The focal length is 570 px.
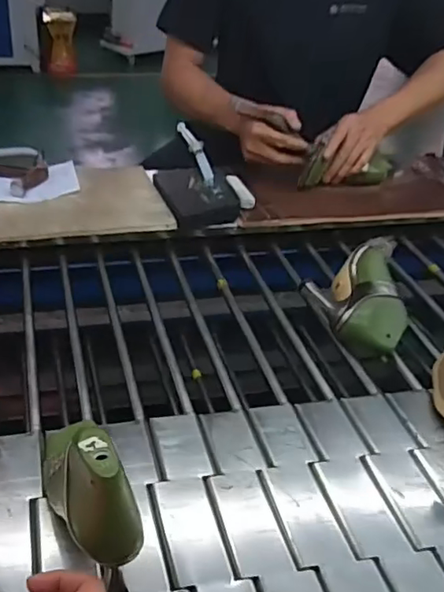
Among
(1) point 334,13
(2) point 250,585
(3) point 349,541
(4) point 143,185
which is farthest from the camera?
(1) point 334,13

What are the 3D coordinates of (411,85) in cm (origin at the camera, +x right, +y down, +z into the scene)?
(36.6, -40.9, 131.7)

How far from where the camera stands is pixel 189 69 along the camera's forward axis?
1.298 metres

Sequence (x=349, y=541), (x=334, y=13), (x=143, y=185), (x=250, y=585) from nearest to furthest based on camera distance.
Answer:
(x=250, y=585), (x=349, y=541), (x=143, y=185), (x=334, y=13)

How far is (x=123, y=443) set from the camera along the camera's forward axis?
24.97 inches

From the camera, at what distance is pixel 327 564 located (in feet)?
1.823

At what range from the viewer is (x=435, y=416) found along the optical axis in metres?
0.773

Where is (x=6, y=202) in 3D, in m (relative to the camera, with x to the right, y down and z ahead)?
(-0.388, -0.163, 1.012)

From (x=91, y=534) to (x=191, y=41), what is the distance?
123.3cm

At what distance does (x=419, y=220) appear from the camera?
1.239 metres

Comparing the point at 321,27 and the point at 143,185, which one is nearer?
the point at 143,185

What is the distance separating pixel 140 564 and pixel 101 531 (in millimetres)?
126

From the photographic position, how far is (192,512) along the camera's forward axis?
0.591 meters

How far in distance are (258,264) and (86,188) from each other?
34.6 cm

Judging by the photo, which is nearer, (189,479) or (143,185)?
(189,479)

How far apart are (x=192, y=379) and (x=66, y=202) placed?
39.5 cm

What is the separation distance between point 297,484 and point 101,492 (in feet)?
0.929

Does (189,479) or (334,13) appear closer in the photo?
(189,479)

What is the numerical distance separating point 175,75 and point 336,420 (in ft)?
2.969

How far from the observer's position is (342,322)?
848 mm

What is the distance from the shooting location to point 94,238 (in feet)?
3.427

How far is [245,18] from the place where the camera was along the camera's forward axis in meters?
1.331

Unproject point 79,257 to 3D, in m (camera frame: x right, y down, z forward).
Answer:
(-0.248, -0.062, 0.979)
